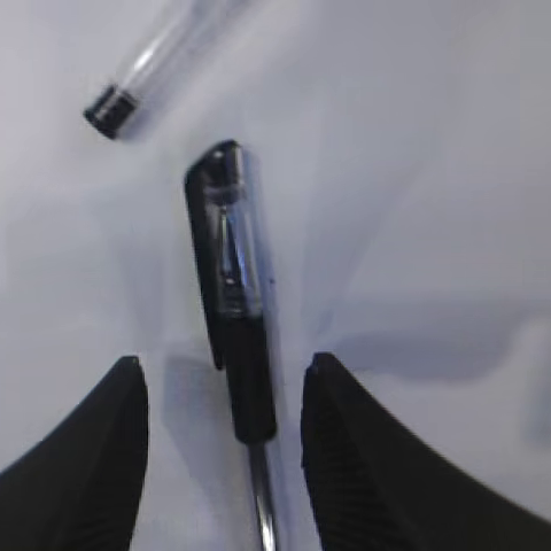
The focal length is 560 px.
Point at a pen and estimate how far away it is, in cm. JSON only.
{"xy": [219, 212], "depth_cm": 11.9}
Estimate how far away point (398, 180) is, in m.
0.125
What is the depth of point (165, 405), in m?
0.136
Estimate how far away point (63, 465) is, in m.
0.078
